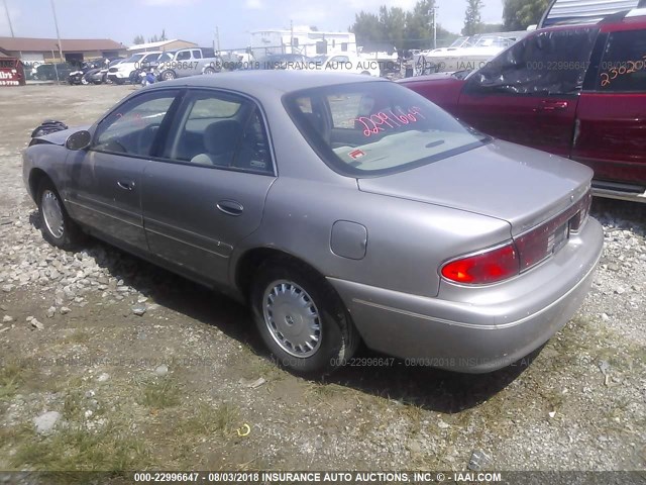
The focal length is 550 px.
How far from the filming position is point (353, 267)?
2.57 metres

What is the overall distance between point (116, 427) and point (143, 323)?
1112 mm

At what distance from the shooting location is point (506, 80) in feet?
18.6

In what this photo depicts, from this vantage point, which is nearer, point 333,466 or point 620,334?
point 333,466

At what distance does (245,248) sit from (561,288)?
161cm

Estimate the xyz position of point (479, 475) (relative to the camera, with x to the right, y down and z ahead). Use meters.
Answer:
(0.68, 1.01, 2.41)

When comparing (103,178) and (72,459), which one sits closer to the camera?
(72,459)

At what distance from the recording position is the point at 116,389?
3.08 m

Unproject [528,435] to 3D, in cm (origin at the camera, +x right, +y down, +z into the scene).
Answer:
(97, 91, 262)

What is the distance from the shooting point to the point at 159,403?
2.92 m

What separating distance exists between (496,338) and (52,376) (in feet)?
8.19

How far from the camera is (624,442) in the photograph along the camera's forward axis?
8.39ft

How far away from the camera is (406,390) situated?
2.98 metres

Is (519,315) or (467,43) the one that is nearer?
(519,315)

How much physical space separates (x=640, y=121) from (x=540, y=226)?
286 cm

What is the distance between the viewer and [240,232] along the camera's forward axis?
120 inches

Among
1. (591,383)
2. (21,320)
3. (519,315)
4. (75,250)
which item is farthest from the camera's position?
(75,250)

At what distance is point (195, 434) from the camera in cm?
270

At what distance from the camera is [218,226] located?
317cm

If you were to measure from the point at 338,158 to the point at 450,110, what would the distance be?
11.7 ft

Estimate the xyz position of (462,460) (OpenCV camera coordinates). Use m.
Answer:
(0.63, 0.98, 2.50)

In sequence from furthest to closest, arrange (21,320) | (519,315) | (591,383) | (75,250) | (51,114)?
(51,114) > (75,250) > (21,320) > (591,383) > (519,315)

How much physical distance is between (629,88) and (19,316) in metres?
5.24
